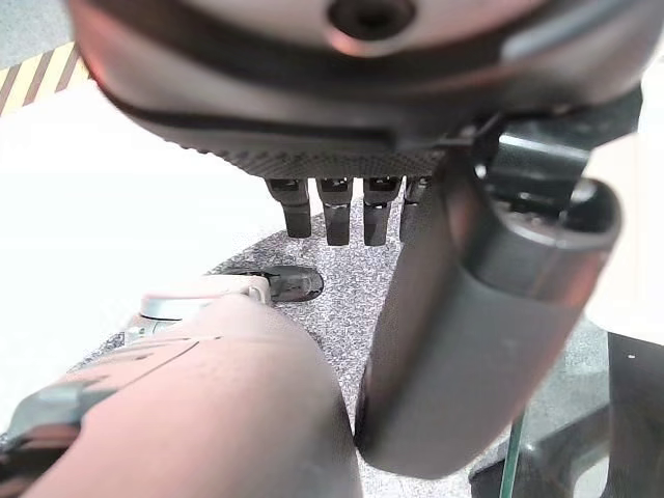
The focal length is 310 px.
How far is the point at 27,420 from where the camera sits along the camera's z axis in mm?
68

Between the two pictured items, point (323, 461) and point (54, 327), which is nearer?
point (323, 461)

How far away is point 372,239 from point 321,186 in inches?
2.64

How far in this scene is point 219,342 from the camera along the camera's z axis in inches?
4.94

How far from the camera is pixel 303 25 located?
0.04m

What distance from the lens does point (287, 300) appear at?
0.56 meters

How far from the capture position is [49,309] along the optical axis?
0.53 meters

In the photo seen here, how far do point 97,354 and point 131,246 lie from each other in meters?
0.19

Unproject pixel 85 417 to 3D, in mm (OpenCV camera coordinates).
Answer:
(-58, 34, 70)

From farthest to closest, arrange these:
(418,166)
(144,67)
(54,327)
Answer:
(54,327)
(418,166)
(144,67)

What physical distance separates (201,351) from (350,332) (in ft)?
1.66

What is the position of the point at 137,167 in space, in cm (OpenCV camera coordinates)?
(-36.6, -16.8, 55.8)

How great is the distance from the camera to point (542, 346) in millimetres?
61

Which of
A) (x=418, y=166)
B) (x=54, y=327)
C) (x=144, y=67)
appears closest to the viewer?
(x=144, y=67)

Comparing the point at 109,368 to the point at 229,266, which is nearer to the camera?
the point at 109,368

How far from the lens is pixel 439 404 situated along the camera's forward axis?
7.5 cm

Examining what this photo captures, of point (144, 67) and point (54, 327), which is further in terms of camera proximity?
point (54, 327)

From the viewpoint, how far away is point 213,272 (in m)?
0.57

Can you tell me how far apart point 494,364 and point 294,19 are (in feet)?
0.23

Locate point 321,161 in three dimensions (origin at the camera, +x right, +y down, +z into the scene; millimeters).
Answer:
(-6, -26, 80)

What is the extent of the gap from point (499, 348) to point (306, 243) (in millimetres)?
548

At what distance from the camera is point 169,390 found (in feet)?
0.28

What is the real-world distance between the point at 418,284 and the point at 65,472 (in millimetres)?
72
